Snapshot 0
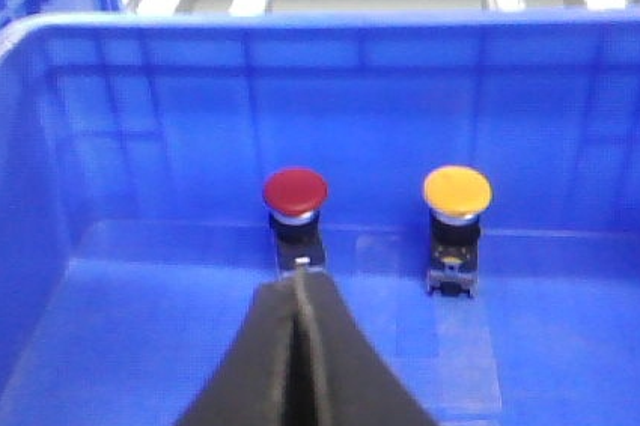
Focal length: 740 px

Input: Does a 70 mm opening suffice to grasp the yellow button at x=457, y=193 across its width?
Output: Yes
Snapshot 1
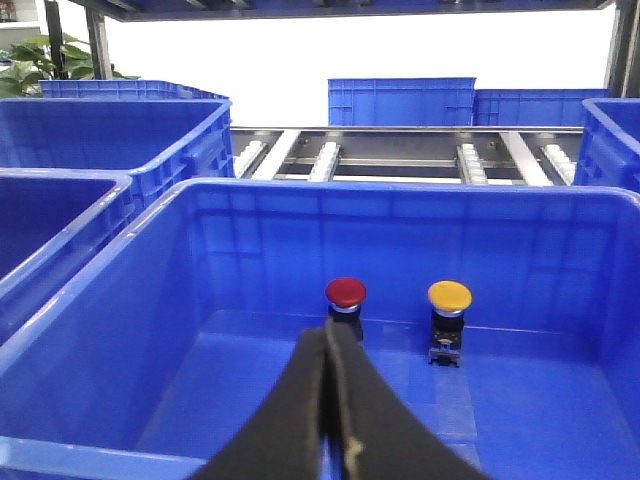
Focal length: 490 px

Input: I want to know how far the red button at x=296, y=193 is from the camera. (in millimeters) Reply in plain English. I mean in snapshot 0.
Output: Relative to the camera, the red button at x=296, y=193 sits at a depth of 397 mm.
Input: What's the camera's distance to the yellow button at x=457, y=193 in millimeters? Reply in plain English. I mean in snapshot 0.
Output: In camera coordinates, the yellow button at x=457, y=193 has a depth of 388 mm.
